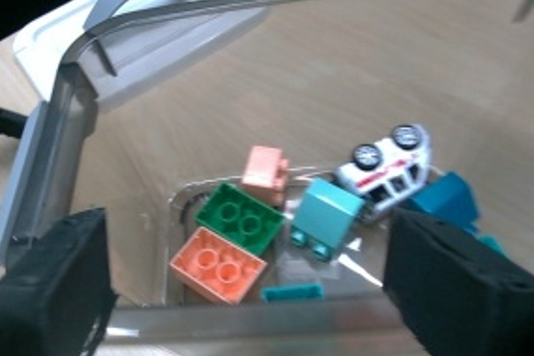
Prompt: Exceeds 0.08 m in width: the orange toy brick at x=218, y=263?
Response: nope

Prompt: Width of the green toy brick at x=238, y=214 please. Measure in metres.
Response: Best guess: 0.03 m.

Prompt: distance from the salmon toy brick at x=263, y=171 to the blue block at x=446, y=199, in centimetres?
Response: Close to 11 cm.

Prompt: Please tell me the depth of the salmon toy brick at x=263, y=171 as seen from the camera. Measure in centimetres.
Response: The depth is 26 cm.

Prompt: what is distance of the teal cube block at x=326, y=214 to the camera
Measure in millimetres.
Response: The teal cube block at x=326, y=214 sits about 237 mm away.

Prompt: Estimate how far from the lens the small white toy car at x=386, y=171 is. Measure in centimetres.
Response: Estimated at 23 cm.

